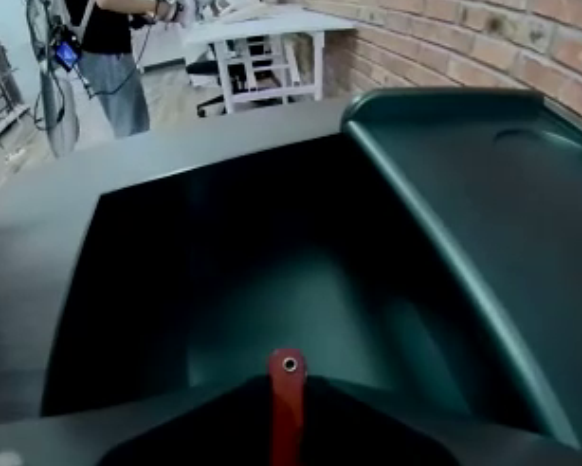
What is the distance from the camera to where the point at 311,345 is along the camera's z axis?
138 mm

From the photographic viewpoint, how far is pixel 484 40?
0.419 meters

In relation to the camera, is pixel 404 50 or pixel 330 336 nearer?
pixel 330 336

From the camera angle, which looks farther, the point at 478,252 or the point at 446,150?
the point at 446,150

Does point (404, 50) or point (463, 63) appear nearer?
point (463, 63)

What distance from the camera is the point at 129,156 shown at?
264mm

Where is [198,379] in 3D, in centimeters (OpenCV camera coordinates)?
(-4.5, 7.1, 12.6)

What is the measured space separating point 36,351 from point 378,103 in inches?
8.82

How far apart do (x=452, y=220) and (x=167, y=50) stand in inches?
170.68

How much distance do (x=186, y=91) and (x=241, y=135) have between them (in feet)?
9.408

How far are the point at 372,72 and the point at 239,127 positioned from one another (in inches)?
30.86

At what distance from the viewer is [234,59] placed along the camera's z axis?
1.382m

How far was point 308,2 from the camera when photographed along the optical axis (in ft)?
4.040

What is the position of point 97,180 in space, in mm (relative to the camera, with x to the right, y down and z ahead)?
(-183, -50, 238)

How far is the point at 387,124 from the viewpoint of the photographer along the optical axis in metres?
0.122

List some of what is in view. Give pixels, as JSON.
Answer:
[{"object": "box", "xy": [249, 269]}, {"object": "utility knife", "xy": [287, 425]}, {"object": "lid", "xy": [569, 269]}]

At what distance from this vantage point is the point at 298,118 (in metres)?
0.289

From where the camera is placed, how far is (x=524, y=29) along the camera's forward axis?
1.083ft
